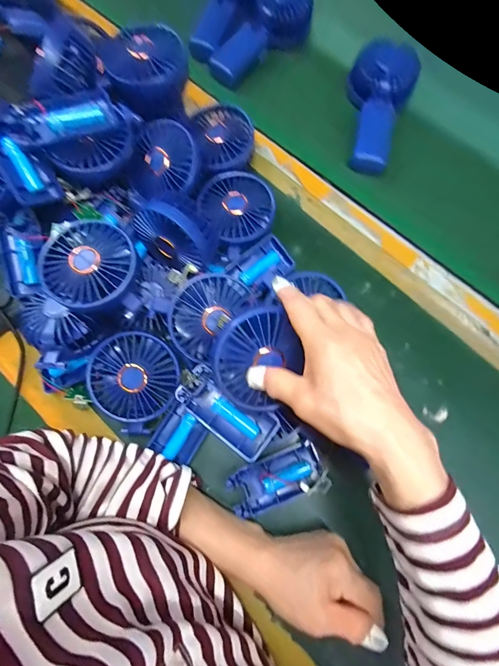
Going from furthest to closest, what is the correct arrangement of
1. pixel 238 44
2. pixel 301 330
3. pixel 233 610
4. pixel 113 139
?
pixel 238 44, pixel 113 139, pixel 233 610, pixel 301 330

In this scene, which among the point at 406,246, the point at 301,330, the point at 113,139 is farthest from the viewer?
the point at 406,246

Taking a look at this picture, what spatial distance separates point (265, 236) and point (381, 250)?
0.475 feet

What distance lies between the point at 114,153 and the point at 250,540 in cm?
38.9

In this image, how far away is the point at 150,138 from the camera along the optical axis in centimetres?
36.7

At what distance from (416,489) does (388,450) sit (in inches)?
0.98

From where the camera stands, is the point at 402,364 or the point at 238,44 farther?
the point at 238,44

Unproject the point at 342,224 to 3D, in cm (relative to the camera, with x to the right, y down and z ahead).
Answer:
(11.3, -13.2, 41.2)

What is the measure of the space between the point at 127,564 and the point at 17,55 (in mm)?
567

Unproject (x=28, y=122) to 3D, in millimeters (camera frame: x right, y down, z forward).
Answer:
(-208, -198, 318)

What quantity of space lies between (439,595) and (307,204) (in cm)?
38.2

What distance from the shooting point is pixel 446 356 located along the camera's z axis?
36.0 cm

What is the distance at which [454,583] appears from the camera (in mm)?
184

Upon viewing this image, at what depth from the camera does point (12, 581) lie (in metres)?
0.16

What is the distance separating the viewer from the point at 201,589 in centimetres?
25.1

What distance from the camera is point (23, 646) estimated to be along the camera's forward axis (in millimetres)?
147

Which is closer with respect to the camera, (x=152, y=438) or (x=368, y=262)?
(x=152, y=438)

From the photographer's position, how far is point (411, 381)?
0.37 m

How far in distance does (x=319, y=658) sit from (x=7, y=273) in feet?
1.62

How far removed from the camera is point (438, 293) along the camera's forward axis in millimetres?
380

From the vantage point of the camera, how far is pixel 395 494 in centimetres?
19.7

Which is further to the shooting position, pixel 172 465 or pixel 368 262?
pixel 368 262

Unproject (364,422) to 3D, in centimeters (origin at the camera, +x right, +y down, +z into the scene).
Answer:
(7.0, 5.4, 20.5)
